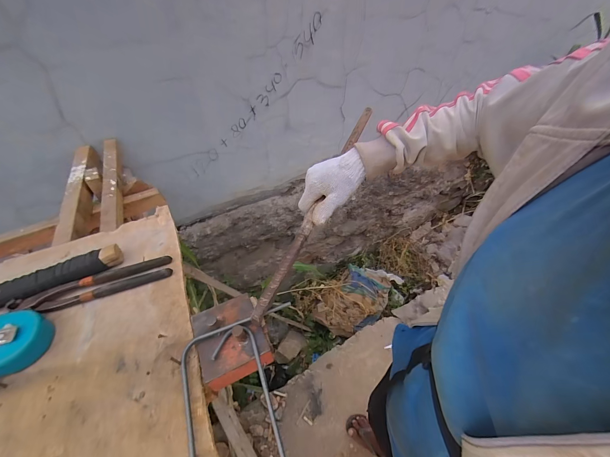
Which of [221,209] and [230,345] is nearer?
[230,345]

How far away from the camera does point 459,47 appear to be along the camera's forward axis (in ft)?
4.622

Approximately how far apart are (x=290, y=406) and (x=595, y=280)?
1.259 meters

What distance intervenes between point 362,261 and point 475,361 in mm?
1880

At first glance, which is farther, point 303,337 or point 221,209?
point 303,337

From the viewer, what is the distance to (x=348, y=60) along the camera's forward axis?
1136 millimetres

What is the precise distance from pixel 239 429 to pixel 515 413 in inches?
39.02

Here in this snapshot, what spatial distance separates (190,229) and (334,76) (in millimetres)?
949

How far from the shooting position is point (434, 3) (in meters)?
1.152

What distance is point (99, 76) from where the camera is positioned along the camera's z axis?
0.784 meters

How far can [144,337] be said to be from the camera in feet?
1.259

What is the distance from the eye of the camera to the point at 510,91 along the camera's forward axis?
34.1 centimetres

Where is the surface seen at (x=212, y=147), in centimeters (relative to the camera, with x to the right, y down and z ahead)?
(-38.0, -33.4, 109.8)

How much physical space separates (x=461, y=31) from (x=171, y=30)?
1.356m

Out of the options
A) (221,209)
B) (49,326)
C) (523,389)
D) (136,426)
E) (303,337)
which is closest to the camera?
(523,389)

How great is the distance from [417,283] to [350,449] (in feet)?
3.893

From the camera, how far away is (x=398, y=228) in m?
2.129

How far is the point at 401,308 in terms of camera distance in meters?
1.428

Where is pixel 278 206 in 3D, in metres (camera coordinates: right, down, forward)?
(-0.147, -0.123, 1.469)

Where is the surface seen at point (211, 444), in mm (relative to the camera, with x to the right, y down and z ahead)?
(-106, 245, 304)

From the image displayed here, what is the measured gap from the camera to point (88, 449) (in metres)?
0.304

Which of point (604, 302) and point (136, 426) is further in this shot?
point (136, 426)

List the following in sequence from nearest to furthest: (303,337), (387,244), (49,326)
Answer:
(49,326), (303,337), (387,244)
